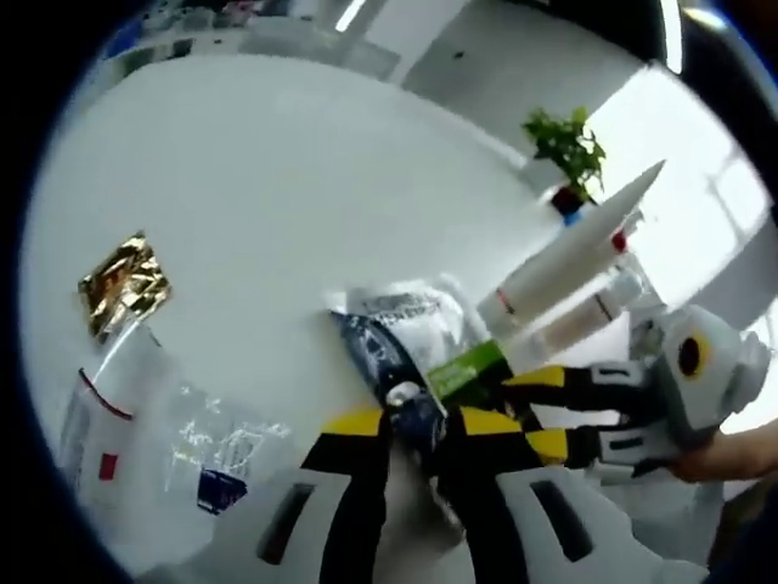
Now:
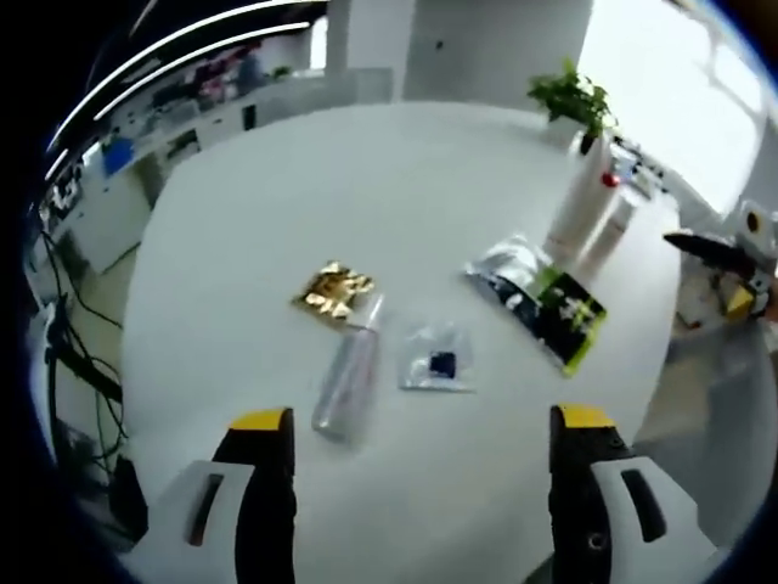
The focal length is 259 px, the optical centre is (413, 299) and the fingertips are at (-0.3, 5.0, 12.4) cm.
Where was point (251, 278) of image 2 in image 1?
out of view
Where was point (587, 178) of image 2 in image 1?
[597, 233]
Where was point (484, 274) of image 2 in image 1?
[363, 318]
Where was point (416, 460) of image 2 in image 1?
out of view
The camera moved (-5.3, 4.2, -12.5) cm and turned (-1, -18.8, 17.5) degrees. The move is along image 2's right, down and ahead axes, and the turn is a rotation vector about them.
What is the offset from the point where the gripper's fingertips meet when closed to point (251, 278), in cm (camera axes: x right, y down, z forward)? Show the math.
In image 1: out of view, so can't triangulate
Depth: about 24.3 cm
Right of the camera: about -17.9 cm
Down from the camera: about -2.4 cm
From the fingertips = (right, down, depth) - fingertips = (-17.9, -2.4, 24.3) - (-0.3, 5.0, 12.4) = (-17.6, -7.4, 11.9) cm
Between the fingers? no
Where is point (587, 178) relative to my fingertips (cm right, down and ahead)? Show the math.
In image 1: (597, 233)
Lens distortion: too large to triangulate
Depth: about 20.0 cm
Right of the camera: about 18.0 cm
Down from the camera: about -12.5 cm
From the fingertips = (right, down, depth) - fingertips = (18.0, -12.5, 20.0) - (-0.3, 5.0, 12.4) = (18.3, -17.5, 7.6) cm
Between the fingers? no
